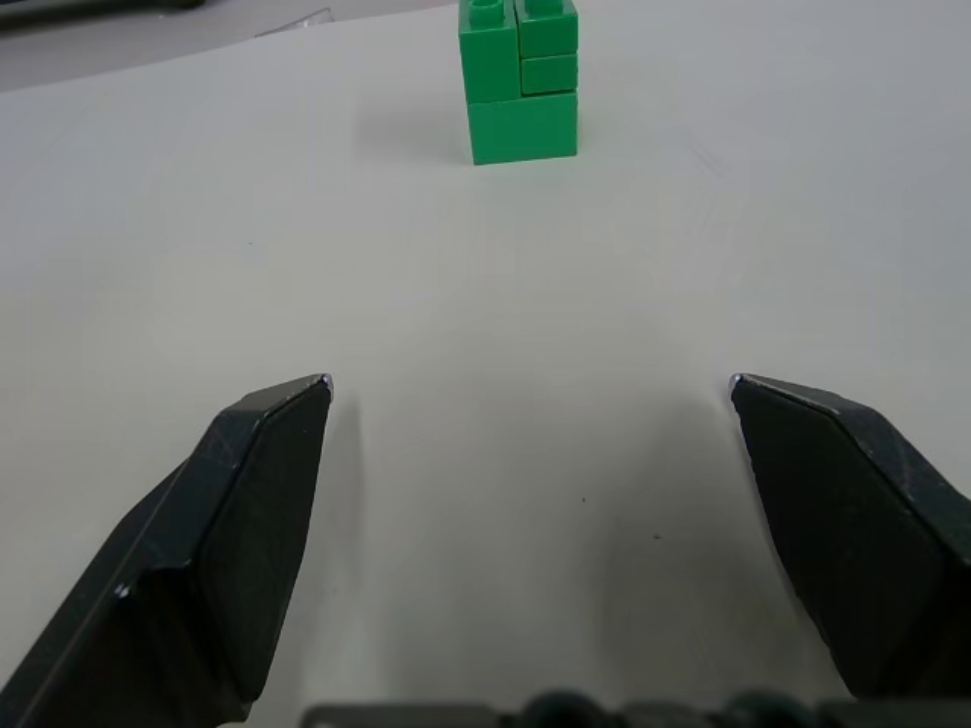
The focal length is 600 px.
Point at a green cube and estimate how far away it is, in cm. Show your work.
Location: (493, 75)
Opposite edges: (459, 52), (517, 49)
Span in the image = sqrt((517 - 459)^2 + (52 - 49)^2) = 58 px
Physical span: about 1.6 cm
Depth = focal length * physical span / span in the image = 600 * 1.6 / 58 = 16.6 cm
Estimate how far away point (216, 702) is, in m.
0.066
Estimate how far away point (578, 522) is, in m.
0.097
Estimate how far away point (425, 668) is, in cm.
8.4
